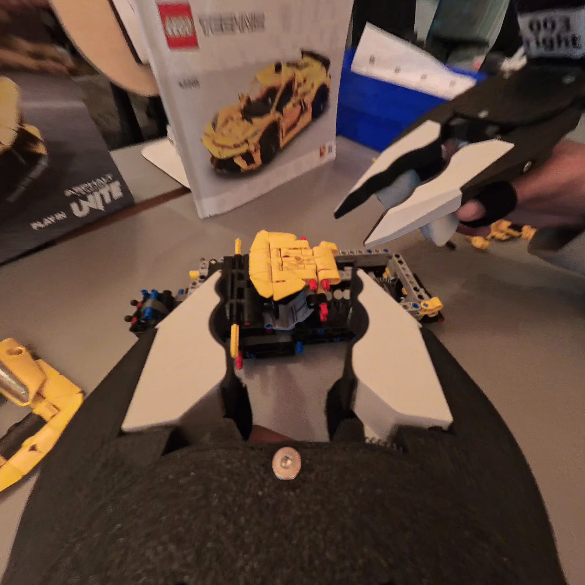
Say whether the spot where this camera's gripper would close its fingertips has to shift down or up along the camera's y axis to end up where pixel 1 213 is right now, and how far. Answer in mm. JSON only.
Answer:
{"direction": "up", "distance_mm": 58}

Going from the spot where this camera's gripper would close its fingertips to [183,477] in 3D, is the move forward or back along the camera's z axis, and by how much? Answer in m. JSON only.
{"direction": "back", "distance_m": 0.105}

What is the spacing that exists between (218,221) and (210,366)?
0.268m

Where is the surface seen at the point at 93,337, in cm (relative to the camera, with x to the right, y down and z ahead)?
(-16.8, 3.8, 20.7)

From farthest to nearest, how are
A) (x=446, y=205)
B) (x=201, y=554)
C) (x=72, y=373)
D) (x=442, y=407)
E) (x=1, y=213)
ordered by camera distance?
(x=1, y=213), (x=72, y=373), (x=446, y=205), (x=442, y=407), (x=201, y=554)

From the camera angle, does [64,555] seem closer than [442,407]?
Yes

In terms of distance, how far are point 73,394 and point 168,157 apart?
14.15 inches

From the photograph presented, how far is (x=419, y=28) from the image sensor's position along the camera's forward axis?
376.3cm

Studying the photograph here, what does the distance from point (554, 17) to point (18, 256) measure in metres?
0.458

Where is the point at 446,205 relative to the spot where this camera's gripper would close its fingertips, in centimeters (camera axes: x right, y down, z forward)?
(10.0, -4.1, 0.6)

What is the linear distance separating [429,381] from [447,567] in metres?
0.040

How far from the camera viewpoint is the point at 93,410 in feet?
0.206

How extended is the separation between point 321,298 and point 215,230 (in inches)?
7.33

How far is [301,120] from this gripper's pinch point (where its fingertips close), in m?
0.291

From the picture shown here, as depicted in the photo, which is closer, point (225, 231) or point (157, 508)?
point (157, 508)

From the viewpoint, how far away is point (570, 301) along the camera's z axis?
0.870ft

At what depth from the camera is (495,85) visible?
0.176 meters

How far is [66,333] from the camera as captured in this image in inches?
8.15

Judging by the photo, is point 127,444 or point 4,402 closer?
point 127,444

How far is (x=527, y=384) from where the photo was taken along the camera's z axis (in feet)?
0.678

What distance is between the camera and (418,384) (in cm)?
7.0

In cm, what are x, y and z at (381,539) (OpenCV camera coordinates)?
(1.5, 4.1, 4.0)

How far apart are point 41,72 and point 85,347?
23.0 centimetres

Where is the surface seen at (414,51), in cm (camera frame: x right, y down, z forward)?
(23.4, -46.3, 47.2)

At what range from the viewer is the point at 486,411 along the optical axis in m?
0.063

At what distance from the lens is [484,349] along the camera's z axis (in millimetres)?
224

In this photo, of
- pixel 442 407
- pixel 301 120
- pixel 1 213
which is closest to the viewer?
pixel 442 407
